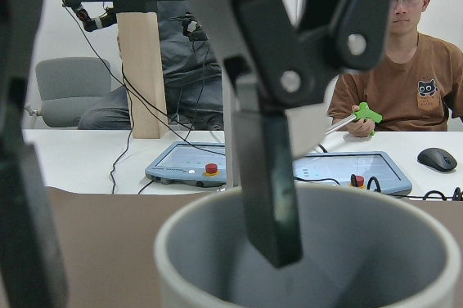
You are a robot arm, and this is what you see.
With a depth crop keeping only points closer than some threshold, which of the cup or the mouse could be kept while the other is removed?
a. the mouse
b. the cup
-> b. the cup
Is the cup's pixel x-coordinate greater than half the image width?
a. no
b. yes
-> b. yes
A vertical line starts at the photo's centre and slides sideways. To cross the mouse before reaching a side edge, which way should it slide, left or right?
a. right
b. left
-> a. right
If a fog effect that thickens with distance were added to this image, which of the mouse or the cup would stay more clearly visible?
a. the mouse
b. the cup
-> b. the cup
